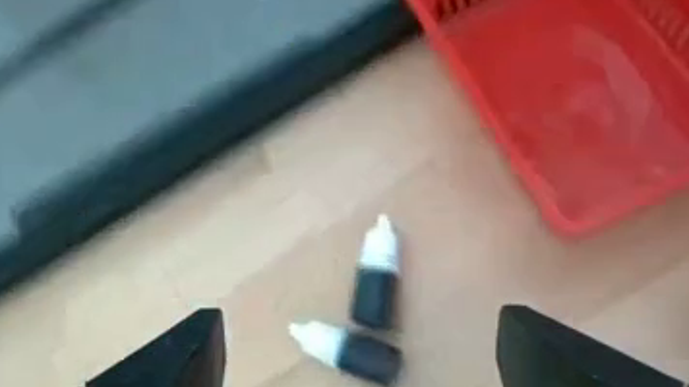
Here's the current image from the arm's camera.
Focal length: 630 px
| left or right from the fingertips to the white cap at pixel column 378, row 258 | right |
| the orange bin at pixel column 645, row 59 vert. offset from the tool axis, wrist cam | 2.7 cm up |
| the white cap at pixel column 378, row 258 offset from the jaw tips along pointing direction | 15.0 cm |
| the orange bin at pixel column 645, row 59 z-depth | 28.2 cm |
| the orange bin at pixel column 645, row 59 offset from gripper (L/R) | 14.6 cm to the right |
